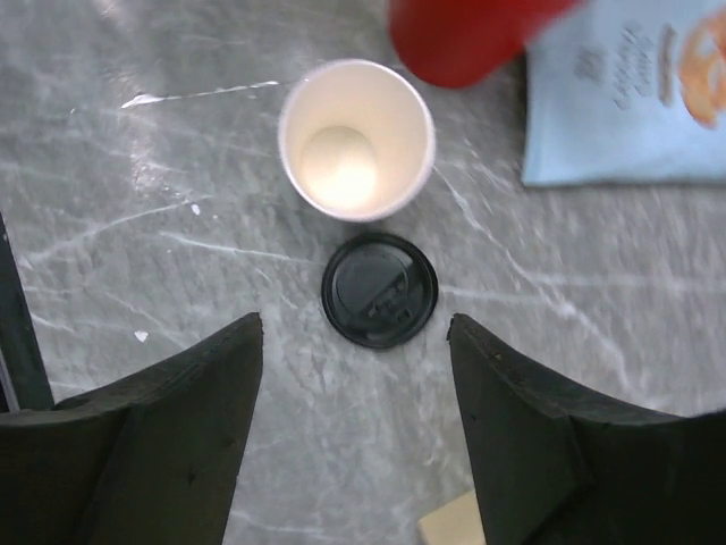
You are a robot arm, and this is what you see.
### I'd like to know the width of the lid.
Approximately 9.3 centimetres

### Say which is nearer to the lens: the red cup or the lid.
The red cup

